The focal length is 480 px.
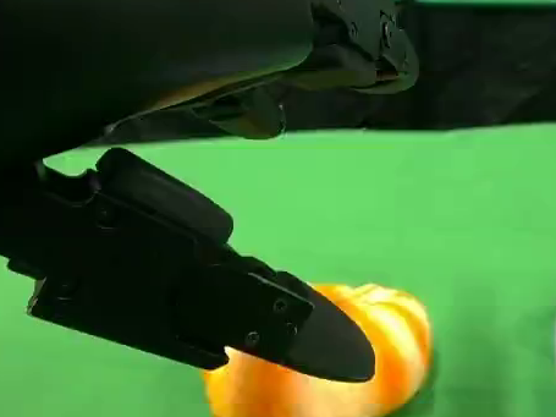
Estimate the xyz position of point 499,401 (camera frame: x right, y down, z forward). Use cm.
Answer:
(9.6, 8.4, 20.3)

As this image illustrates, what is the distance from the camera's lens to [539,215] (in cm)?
32.4

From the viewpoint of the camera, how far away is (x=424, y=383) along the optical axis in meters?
0.222

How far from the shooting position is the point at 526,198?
13.73 inches

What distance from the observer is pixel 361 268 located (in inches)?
12.49

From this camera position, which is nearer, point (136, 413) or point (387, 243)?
point (136, 413)

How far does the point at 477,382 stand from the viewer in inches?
8.48

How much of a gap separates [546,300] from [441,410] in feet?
0.308

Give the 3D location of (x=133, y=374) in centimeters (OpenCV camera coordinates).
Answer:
(-7.9, 9.2, 27.6)

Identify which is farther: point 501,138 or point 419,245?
point 501,138

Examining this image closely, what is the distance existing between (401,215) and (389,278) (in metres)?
0.082

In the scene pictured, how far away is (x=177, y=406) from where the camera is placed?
0.247 m

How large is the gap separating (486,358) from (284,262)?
157 mm

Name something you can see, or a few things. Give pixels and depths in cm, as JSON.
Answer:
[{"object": "orange-and-white striped bread", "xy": [317, 396], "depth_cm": 18.7}]

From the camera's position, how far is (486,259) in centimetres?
29.4

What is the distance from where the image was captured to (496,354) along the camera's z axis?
0.226 m

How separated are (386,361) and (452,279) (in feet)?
0.351

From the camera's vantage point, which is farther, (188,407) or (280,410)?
(188,407)
